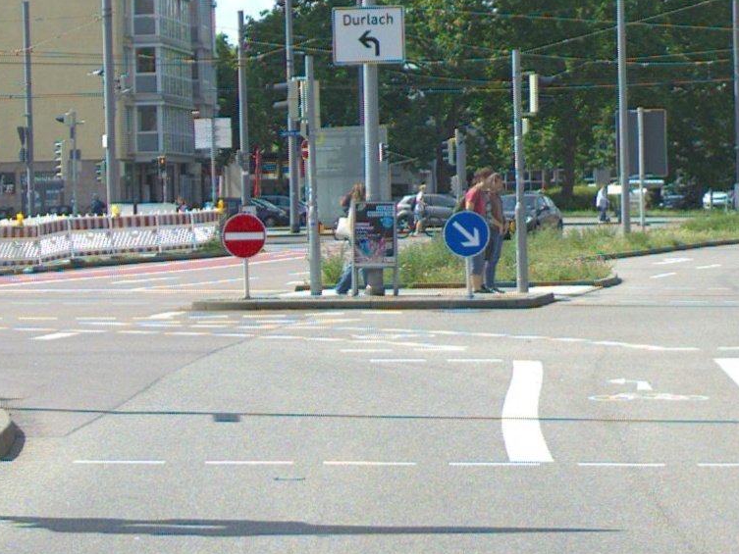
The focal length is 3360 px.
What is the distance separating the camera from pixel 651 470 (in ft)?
61.8

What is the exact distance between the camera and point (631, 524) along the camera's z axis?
51.2ft

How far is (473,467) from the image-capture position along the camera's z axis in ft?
62.1

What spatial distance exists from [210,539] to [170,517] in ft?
3.15

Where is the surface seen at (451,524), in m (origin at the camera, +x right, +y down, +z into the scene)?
(0.38, 1.14, 15.70)

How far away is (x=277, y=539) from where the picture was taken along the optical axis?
14926 millimetres

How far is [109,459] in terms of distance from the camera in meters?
19.2

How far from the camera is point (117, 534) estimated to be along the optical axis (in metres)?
15.1

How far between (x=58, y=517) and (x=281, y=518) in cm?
106

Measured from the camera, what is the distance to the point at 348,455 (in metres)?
19.7

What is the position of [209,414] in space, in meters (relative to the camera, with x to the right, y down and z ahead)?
(-1.12, 0.95, 23.49)

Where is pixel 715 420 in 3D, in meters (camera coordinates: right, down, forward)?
(2.35, 0.97, 22.85)

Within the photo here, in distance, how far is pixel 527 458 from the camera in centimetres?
1941

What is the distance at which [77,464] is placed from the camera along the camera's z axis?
19004 millimetres
